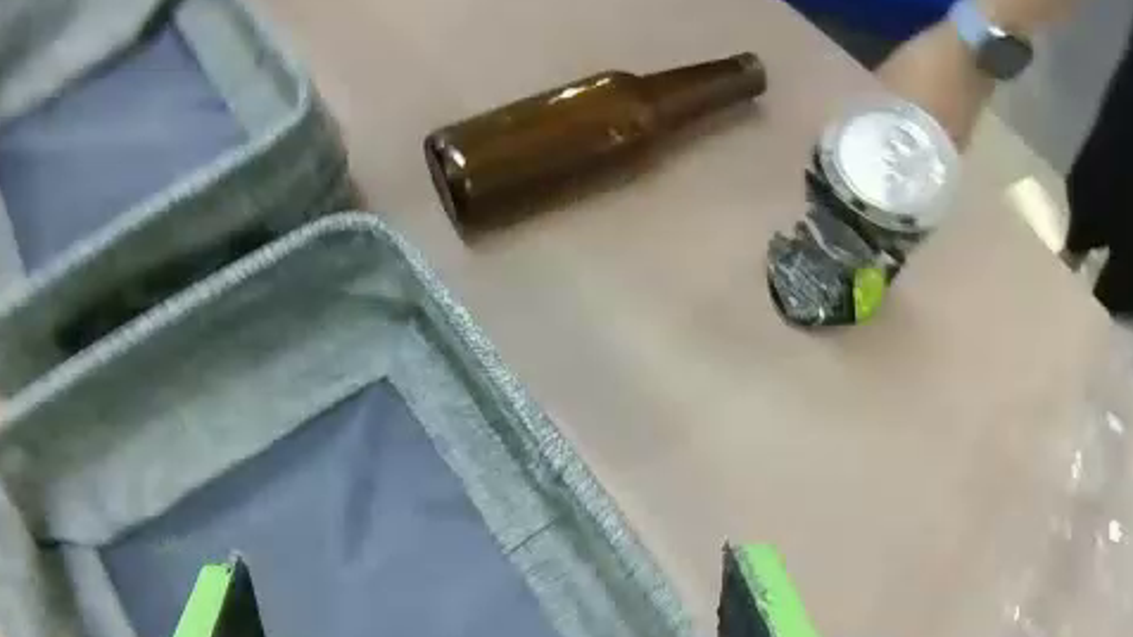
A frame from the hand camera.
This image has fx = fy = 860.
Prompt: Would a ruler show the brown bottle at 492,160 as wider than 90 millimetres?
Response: no

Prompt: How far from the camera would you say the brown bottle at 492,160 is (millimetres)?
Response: approx. 416 millimetres

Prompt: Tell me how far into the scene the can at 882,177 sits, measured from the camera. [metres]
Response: approx. 0.30 metres

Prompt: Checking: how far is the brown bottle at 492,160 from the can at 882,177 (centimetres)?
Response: approx. 19 centimetres

